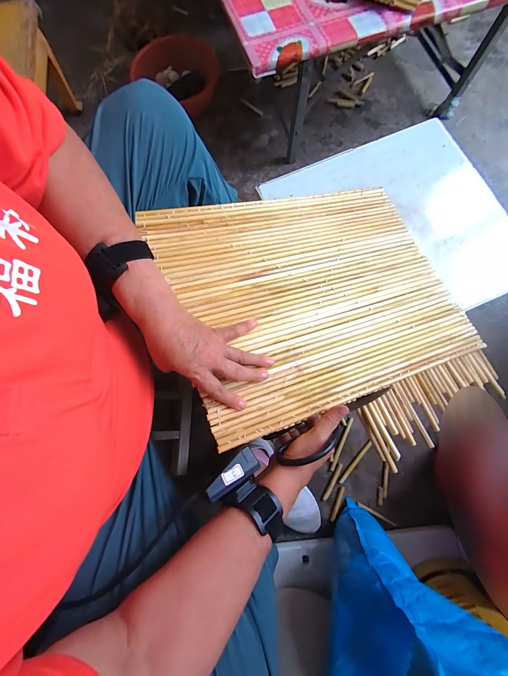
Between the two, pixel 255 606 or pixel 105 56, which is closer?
pixel 255 606

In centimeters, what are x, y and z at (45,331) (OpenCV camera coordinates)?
(-13.5, -0.4, 17.5)

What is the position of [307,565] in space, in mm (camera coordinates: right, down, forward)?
(121, 512, 611)

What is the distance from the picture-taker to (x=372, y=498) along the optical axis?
0.66 m

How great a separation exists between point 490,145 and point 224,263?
3.521 ft

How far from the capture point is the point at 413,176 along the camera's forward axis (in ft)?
1.85

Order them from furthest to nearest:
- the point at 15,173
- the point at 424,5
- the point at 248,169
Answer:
the point at 248,169
the point at 424,5
the point at 15,173

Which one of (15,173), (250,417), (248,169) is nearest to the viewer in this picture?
(15,173)

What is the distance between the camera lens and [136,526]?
11.90 inches

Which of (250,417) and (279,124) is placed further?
(279,124)

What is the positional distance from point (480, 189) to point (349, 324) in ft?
1.42

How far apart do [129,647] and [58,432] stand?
0.18 meters

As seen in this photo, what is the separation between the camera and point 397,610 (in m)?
0.34

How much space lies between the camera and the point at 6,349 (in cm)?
15.3

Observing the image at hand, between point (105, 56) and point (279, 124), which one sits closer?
point (279, 124)

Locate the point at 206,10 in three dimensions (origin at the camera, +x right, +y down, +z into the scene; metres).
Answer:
(-0.180, -1.256, 1.040)

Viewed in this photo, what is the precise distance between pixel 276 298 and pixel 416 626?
424 mm

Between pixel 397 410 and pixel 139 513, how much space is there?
37.4 centimetres

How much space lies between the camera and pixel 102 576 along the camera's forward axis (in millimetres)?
275

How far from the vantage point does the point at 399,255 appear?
1.643 ft

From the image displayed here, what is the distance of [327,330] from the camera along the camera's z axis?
41.4 centimetres

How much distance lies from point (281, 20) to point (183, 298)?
0.70 meters

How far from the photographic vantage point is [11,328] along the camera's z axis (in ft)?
0.52
